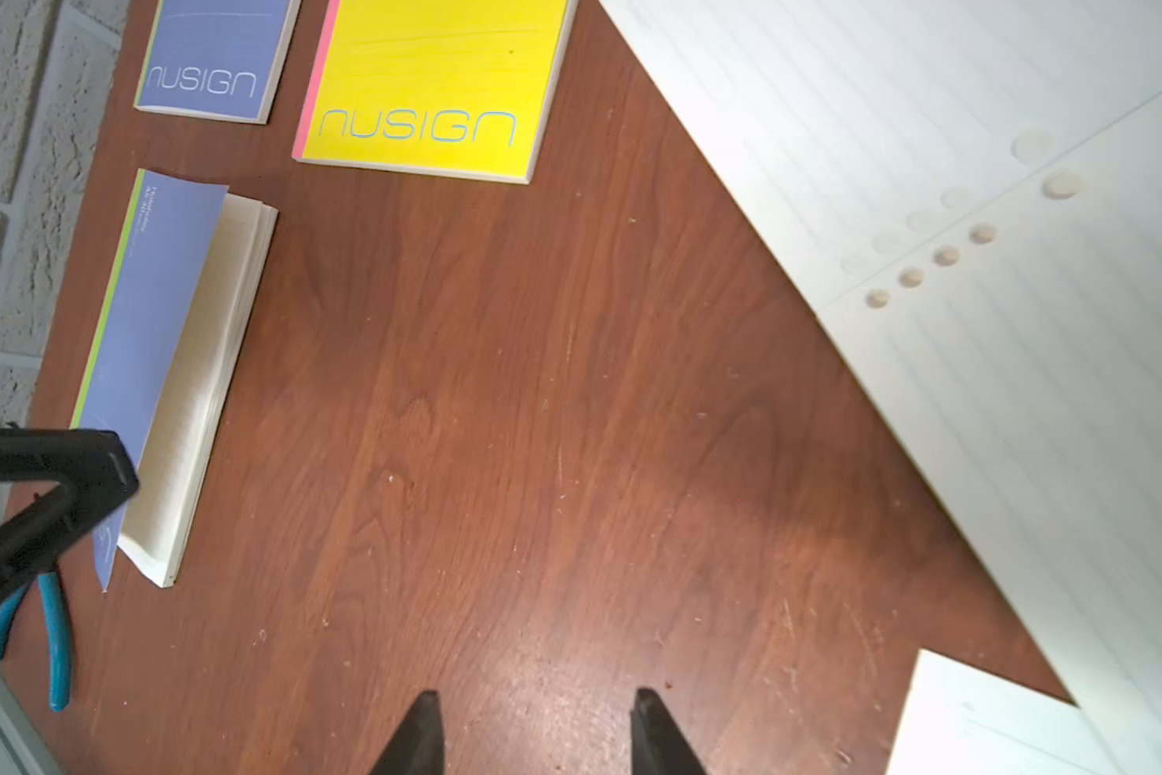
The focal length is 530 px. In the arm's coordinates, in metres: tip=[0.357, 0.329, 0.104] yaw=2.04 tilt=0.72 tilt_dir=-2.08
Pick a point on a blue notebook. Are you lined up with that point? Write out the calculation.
Blue notebook: pixel (163, 351)
Spot straight below the gripper: (672, 622)
Error right in the image ≈ -0.287 m
Error up in the image ≈ 0.113 m
Image right, in the arm's axes = (cos(yaw), sin(yaw)) = (cos(2.04), sin(2.04)) = (-0.452, 0.892)
Image up, in the arm's axes = (-sin(yaw), cos(yaw)) = (-0.892, -0.452)
Move = error right × image right + error up × image up = -0.287 × (-0.452, 0.892) + 0.113 × (-0.892, -0.452) = (0.029, -0.307) m
Goal = tip + move = (0.357, 0.329) + (0.029, -0.307) = (0.386, 0.022) m
Length of the move = √(0.029² + (-0.307)²) = 0.308 m
Lined up (within 0.02 m)? 0.308 ≥ 0.02, so no
